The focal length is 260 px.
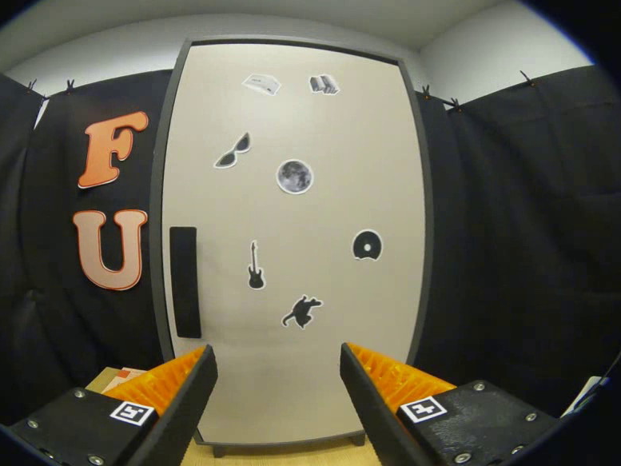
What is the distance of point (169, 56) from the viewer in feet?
2.932

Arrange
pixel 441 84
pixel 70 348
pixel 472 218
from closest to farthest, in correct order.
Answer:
pixel 70 348 → pixel 472 218 → pixel 441 84

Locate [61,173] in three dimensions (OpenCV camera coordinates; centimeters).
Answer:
(-97.0, -29.0, 65.9)

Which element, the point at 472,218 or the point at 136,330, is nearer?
the point at 136,330

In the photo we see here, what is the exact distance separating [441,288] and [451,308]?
0.126 m

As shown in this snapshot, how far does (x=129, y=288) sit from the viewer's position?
756mm

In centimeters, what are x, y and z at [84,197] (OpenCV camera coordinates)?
(-83.1, -16.3, 70.1)

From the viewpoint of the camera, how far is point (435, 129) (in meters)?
1.168

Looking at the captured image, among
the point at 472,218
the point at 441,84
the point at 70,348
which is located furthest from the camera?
the point at 441,84

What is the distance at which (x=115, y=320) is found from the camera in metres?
0.730

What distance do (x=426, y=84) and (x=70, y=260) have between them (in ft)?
7.636

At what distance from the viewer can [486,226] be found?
993 millimetres

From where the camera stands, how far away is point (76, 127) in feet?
2.195

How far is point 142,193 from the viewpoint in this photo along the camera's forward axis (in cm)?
77.8

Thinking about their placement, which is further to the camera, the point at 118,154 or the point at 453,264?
the point at 453,264

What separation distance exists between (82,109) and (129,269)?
0.846m

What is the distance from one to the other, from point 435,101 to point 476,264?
0.990 meters

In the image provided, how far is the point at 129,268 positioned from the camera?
75.8cm

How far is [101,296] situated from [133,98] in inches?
36.27

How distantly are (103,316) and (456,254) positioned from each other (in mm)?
1549

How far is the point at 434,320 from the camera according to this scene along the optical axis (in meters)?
1.143

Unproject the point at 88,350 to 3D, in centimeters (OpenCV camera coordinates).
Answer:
(-88.2, 55.3, 66.9)
